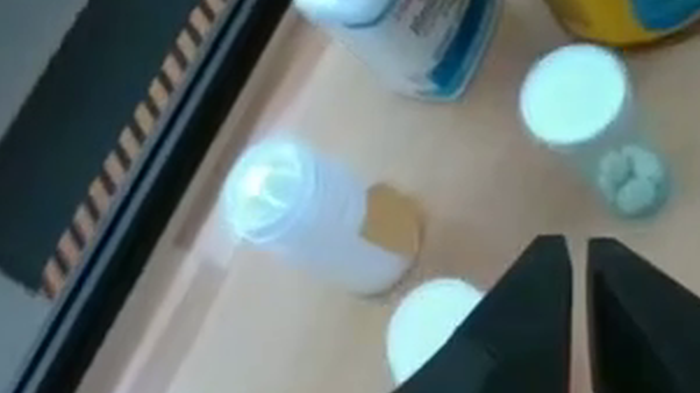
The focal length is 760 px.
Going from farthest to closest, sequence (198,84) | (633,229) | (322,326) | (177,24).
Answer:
(177,24) > (198,84) > (322,326) > (633,229)

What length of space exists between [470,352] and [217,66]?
33.9 cm

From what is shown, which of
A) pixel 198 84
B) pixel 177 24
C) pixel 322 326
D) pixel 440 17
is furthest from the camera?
pixel 177 24

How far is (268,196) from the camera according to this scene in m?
0.22

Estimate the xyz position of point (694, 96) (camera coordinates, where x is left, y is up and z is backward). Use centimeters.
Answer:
(-10.8, 3.1, -22.1)

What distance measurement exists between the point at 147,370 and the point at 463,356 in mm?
323

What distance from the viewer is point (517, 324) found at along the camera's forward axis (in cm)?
7.5

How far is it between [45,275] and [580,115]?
1875 millimetres

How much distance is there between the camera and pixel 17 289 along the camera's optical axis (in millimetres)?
1959

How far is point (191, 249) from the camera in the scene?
382 mm

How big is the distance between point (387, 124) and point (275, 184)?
3.01 inches

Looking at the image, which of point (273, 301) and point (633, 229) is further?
point (273, 301)

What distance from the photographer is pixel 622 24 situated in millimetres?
217

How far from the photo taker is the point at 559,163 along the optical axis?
0.786 ft

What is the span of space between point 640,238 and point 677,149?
3.0 centimetres

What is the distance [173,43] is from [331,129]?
172.1 centimetres

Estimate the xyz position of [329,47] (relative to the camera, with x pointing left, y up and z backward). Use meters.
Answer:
(0.010, 0.075, -0.383)

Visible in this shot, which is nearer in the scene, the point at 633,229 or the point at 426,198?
the point at 633,229

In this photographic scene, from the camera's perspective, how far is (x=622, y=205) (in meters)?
0.22

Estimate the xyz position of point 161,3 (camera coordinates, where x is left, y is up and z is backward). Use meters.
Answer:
(0.468, 0.495, -2.019)

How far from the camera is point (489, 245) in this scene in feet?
0.80

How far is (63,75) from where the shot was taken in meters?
2.14

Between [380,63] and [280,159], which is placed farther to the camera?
[380,63]
